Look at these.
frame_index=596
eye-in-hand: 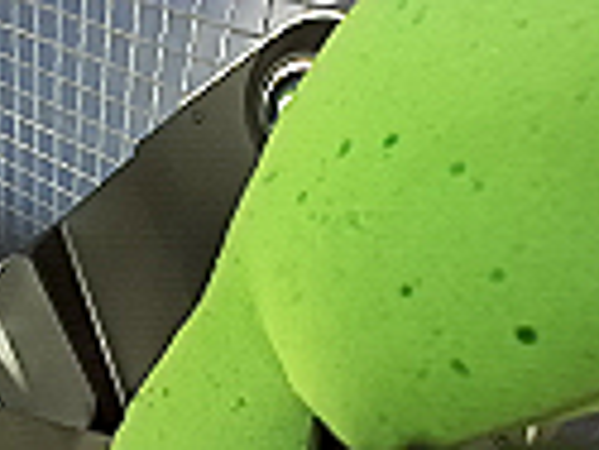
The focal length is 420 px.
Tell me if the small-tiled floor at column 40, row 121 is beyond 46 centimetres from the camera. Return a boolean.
True
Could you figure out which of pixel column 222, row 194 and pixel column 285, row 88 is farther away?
pixel column 222, row 194
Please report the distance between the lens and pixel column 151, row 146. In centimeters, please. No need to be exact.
32
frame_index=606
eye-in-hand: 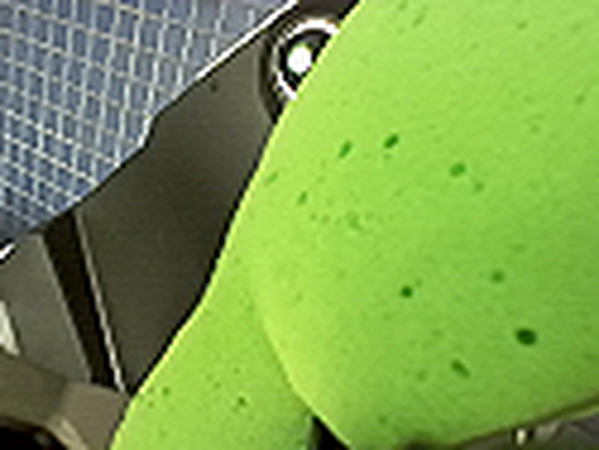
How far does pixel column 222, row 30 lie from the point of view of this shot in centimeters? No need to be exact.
61
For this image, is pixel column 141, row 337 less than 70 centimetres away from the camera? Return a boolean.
True
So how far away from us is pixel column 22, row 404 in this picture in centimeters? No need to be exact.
25
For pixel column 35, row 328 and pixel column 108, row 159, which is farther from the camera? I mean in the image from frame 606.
pixel column 108, row 159
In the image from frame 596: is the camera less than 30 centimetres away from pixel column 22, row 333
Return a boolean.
False
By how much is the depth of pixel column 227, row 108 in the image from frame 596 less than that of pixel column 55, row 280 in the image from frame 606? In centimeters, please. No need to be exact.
17
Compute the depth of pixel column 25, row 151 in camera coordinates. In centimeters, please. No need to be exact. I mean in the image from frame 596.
80
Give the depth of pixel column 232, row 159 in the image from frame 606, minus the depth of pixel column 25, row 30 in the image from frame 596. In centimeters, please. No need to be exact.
-38
